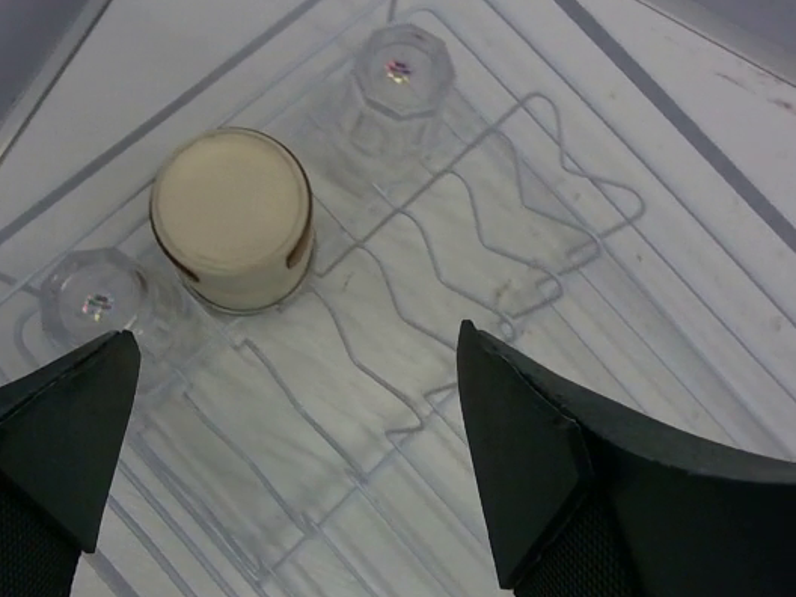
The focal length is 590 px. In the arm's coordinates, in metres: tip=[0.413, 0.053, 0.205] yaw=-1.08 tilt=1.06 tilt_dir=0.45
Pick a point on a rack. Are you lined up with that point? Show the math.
Rack: pixel (294, 493)
Going straight down, the gripper lands at: (274, 395)
Offset right in the image ≈ 0.012 m
Offset up in the image ≈ -0.053 m
Image right, in the arm's axes = (cos(yaw), sin(yaw)) = (cos(-1.08), sin(-1.08)) = (0.471, -0.882)
Image up, in the arm's axes = (-sin(yaw), cos(yaw)) = (0.882, 0.471)
Move = offset right × image right + offset up × image up = 0.012 × (0.471, -0.882) + (-0.053) × (0.882, 0.471) = (-0.041, -0.036) m
Goal = tip + move = (0.413, 0.053) + (-0.041, -0.036) = (0.372, 0.017) m
Distance to move = √((-0.041)² + (-0.036)²) = 0.055 m
Lined up (within 0.02 m)? 0.055 ≥ 0.02, so no
